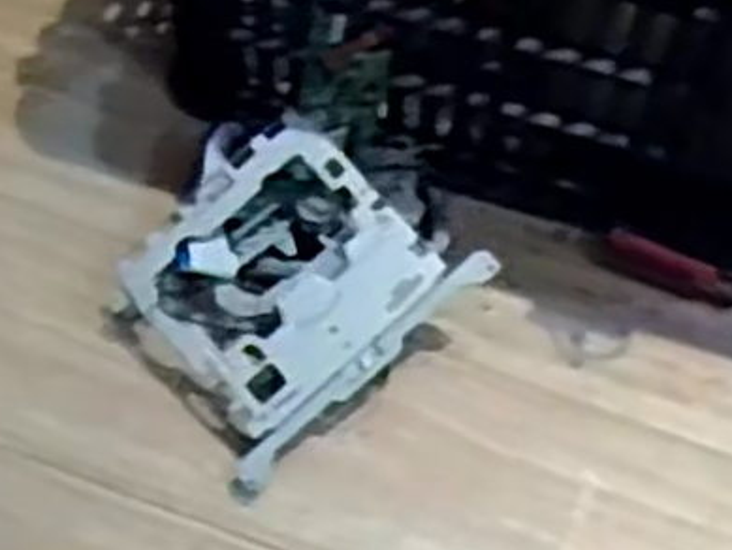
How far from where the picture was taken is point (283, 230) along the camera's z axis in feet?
2.720

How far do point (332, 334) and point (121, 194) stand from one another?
188 millimetres

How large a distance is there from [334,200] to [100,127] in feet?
0.571

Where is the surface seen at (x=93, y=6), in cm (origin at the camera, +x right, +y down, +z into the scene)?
(-18.1, -17.6, 96.0)

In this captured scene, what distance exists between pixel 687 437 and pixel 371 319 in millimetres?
194

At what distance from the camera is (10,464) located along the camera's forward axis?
79.7cm

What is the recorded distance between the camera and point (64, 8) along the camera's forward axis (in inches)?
37.33

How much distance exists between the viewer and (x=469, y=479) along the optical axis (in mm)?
785

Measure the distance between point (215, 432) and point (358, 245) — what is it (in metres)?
0.131

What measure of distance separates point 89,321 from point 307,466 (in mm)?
162

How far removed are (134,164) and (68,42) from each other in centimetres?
10.7

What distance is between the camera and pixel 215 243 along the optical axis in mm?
803

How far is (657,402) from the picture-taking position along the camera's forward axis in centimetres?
81.8

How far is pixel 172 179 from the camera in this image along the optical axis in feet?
2.914

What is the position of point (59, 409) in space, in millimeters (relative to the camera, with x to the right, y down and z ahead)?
(-176, 78, 812)

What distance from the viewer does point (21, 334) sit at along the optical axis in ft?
2.755

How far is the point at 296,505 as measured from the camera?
2.527 ft

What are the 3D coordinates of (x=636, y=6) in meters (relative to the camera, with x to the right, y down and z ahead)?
(0.133, -0.131, 0.720)
